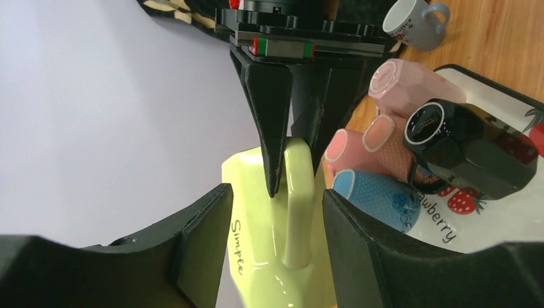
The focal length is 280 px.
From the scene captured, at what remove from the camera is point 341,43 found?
142mm

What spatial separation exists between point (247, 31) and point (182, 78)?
0.59 metres

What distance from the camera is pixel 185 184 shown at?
64.1 cm

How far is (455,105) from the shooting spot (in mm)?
257

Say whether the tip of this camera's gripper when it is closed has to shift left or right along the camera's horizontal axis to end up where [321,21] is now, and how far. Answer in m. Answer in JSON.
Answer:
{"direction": "right", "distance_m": 0.023}

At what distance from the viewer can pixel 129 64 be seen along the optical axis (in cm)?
62.5

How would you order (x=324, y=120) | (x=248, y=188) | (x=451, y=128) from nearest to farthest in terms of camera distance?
(x=324, y=120) → (x=248, y=188) → (x=451, y=128)

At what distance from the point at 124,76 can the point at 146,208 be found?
0.30m

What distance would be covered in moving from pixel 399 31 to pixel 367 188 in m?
0.28

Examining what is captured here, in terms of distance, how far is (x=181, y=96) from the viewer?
66.0 cm

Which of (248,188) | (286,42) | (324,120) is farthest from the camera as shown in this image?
(248,188)

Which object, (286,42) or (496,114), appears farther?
(496,114)

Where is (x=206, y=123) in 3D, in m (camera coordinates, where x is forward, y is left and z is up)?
(0.675, 0.172, 0.081)

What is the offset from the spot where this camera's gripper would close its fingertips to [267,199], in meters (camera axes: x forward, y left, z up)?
(0.031, 0.006, -0.009)

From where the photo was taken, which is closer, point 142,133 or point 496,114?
point 496,114

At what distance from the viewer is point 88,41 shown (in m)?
0.60

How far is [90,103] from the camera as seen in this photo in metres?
0.59

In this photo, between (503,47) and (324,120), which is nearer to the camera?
(324,120)

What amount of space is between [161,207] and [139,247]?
604 mm

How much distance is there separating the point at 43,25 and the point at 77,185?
342mm

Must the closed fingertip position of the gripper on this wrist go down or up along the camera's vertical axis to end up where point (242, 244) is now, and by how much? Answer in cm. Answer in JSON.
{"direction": "down", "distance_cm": 3.9}

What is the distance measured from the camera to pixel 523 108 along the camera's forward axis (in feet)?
0.98

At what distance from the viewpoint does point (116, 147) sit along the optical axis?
0.60 metres

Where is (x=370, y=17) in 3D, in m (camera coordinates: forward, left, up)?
(0.546, -0.186, 0.278)

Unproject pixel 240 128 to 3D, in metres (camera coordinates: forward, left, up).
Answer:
(0.703, 0.091, 0.073)

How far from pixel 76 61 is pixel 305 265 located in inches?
26.40

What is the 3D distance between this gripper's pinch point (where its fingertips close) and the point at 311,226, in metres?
0.03
